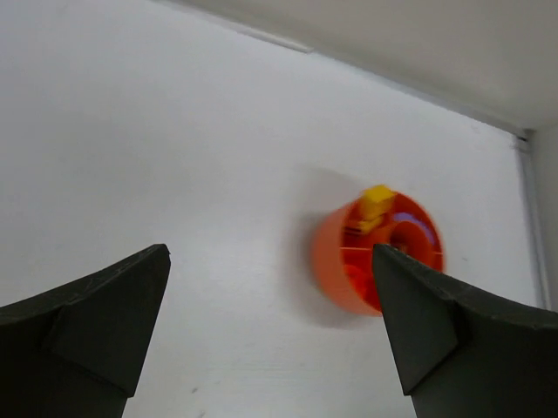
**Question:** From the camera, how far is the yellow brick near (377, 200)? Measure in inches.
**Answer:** roughly 14.9 in

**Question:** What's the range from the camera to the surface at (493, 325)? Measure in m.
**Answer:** roughly 0.065 m

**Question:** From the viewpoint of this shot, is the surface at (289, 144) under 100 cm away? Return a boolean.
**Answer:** true

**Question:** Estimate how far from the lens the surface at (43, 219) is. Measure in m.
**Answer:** roughly 0.359 m

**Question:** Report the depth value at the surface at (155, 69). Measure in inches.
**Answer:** roughly 17.8 in

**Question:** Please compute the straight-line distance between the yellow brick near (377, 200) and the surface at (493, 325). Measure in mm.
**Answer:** roughly 323 mm

